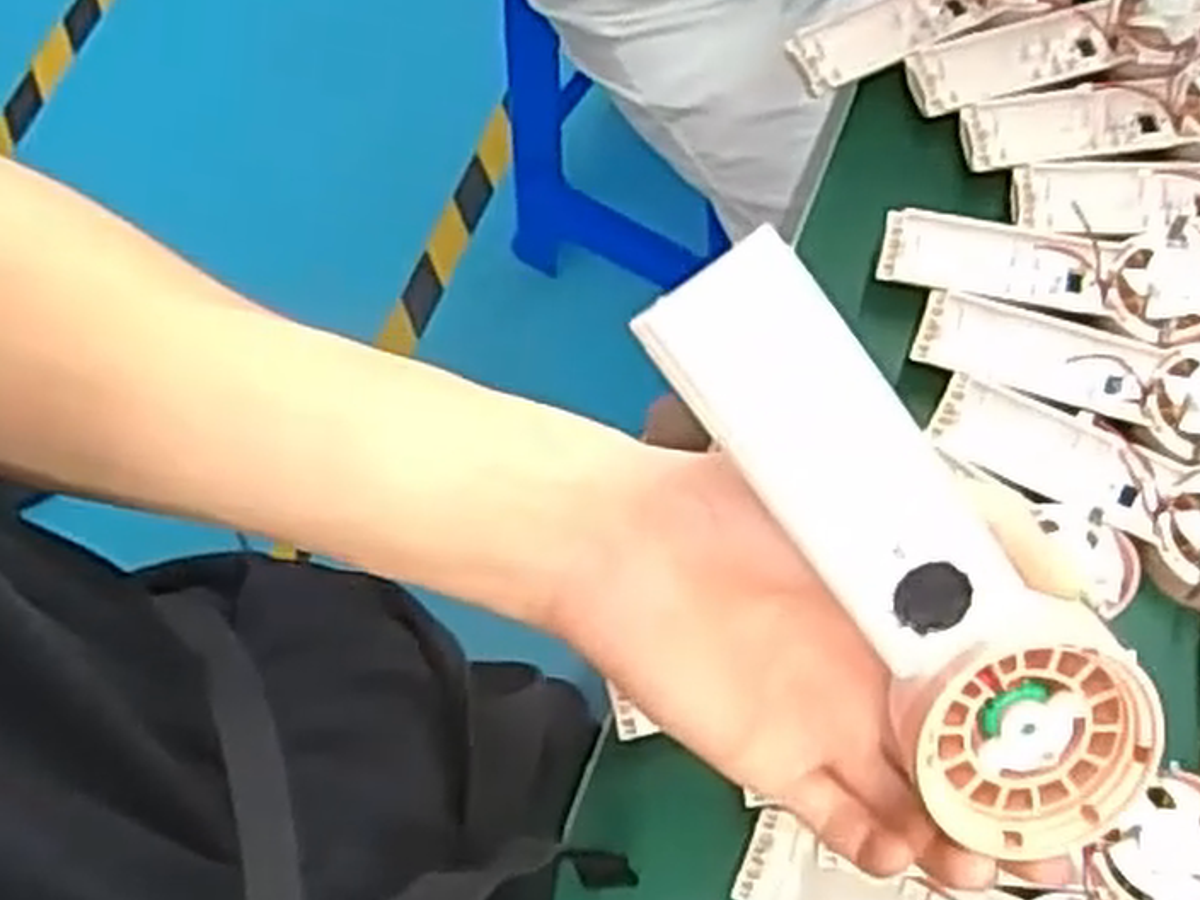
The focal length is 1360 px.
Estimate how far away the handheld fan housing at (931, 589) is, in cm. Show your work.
Endpoints: (702, 269), (1104, 834)
Actual size ≈ 17.0 cm
Size in pixels = √((1104 - 702)² + (834 - 269)²) = 693 px
Depth = focal length × actual size / size in pixels = 1360 × 17.0 / 693 = 33.4 cm
